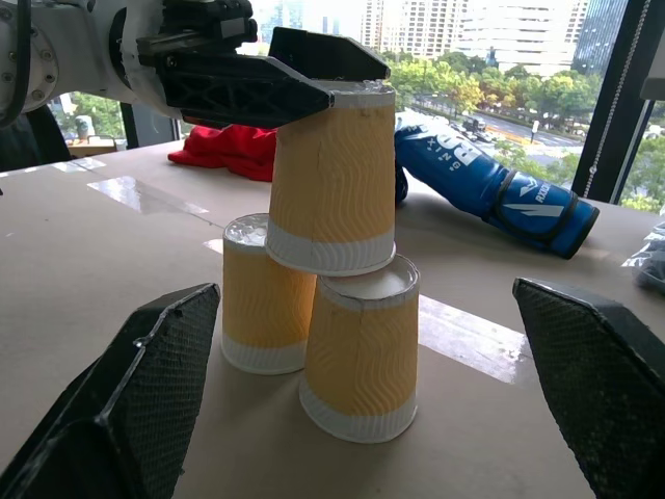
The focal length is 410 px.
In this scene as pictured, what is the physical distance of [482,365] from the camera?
26.2 cm

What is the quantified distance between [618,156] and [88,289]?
2.595ft

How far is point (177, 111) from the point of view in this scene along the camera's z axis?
0.621 feet

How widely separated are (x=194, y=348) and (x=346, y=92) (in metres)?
0.126

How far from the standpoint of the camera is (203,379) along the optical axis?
3.52 inches

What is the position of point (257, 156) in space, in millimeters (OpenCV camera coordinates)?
(-101, -134, 595)

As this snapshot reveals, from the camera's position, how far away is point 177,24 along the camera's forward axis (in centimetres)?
19.5

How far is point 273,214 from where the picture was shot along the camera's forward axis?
20.5cm

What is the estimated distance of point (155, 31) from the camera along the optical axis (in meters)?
0.189

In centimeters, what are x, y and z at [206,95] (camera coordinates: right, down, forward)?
(-5.2, -6.7, 17.7)

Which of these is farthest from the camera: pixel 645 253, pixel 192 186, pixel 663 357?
pixel 192 186

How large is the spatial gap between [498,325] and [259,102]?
231 mm

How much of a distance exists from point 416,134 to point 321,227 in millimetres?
296

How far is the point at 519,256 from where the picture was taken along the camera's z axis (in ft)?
1.287

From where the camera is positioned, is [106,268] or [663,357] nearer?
[663,357]

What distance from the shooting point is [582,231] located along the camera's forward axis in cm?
39.1

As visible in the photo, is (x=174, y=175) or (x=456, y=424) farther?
(x=174, y=175)

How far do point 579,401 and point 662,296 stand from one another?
1.147 ft

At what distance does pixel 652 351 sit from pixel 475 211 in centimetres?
38.8

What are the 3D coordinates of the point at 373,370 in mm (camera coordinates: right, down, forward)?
(23, 60, 201)

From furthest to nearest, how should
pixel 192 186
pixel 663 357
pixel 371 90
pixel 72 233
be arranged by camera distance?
pixel 192 186, pixel 72 233, pixel 371 90, pixel 663 357

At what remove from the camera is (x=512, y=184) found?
0.423 meters

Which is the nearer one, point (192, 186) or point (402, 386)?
point (402, 386)
